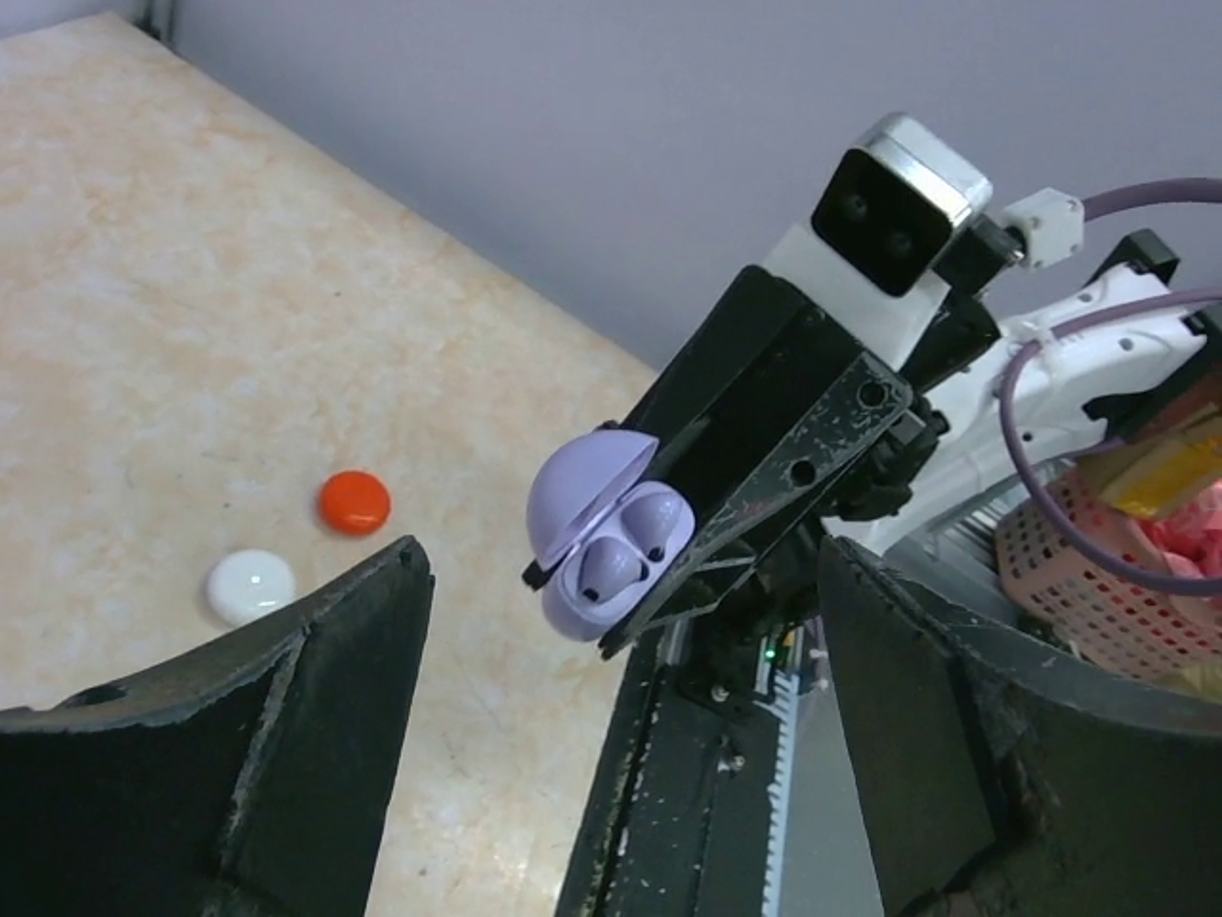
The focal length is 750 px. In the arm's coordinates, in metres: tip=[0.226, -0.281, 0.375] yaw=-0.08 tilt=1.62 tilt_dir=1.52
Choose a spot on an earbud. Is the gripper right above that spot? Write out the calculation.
Earbud: pixel (652, 516)
Spot straight below the gripper: (317, 915)
Gap right in the picture ≈ 0.018 m
Gap up in the picture ≈ 0.032 m
Picture right, in the arm's axes = (cos(yaw), sin(yaw)) = (cos(-0.08), sin(-0.08)) = (0.997, -0.080)
Picture up, in the arm's axes = (-sin(yaw), cos(yaw)) = (0.080, 0.997)
Move = gap right * picture right + gap up * picture up = 0.018 * (0.997, -0.080) + 0.032 * (0.080, 0.997) = (0.021, 0.030) m
Target = tip + move = (0.226, -0.281) + (0.021, 0.030) = (0.247, -0.251) m
Length of the move = sqrt(0.021^2 + 0.030^2) = 0.037 m
Lined up (within 0.02 m)? 0.037 >= 0.02, so no
